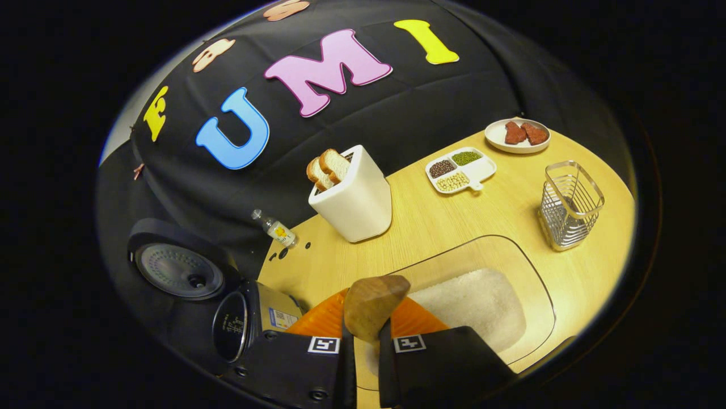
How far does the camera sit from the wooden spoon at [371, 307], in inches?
3.0 inches.
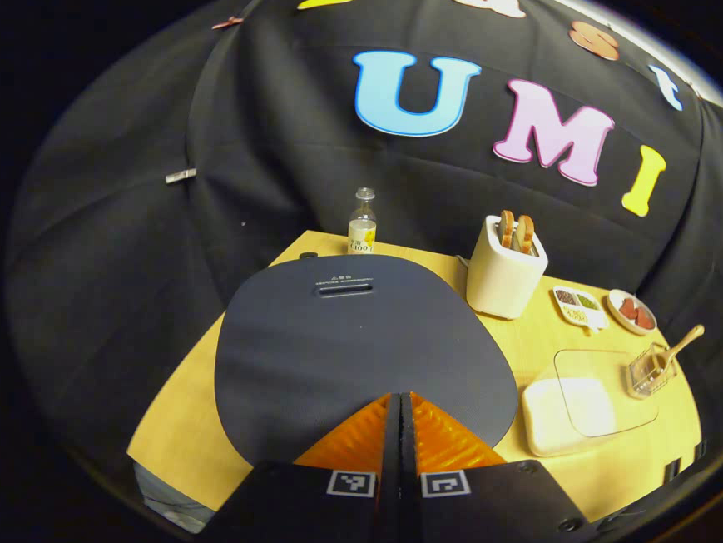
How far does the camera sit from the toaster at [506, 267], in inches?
17.0 inches.
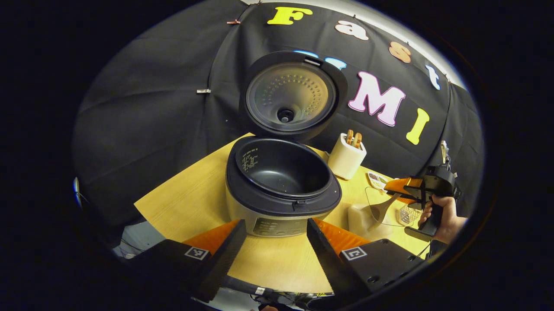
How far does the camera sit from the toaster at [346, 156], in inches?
20.4 inches.
